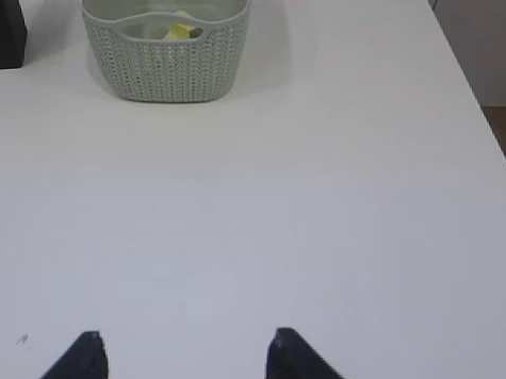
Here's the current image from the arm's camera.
Shift the hand to face the sage-green basket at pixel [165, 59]: how much over and up or down, in cm? Use a full sentence.
You point straight at the sage-green basket after moving 1 cm left and 2 cm up.
Compute the distance along the gripper's forward axis from the finger tips to the sage-green basket. In cm, please. Use a full sentence.
The sage-green basket lies ahead of the gripper tips, along the gripper axis, by 39 cm.
